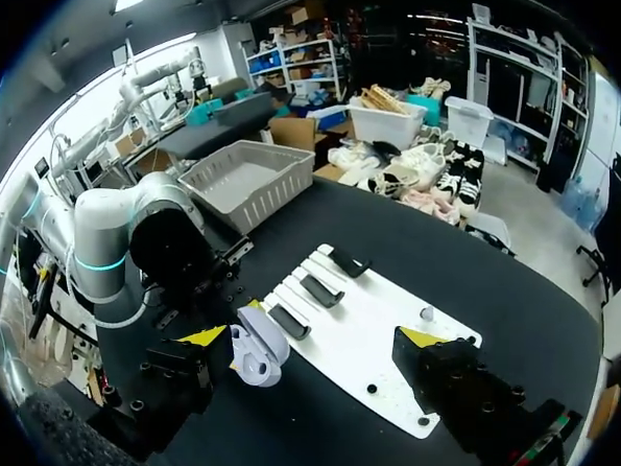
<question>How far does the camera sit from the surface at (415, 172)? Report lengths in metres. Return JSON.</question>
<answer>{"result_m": 0.787}</answer>
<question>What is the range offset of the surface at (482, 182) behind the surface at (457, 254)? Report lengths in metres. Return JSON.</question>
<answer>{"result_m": 1.322}</answer>
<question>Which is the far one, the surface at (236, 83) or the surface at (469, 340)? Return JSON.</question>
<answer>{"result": "surface at (236, 83)"}</answer>
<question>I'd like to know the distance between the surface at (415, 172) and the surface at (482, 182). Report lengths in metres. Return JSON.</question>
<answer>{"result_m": 1.548}</answer>
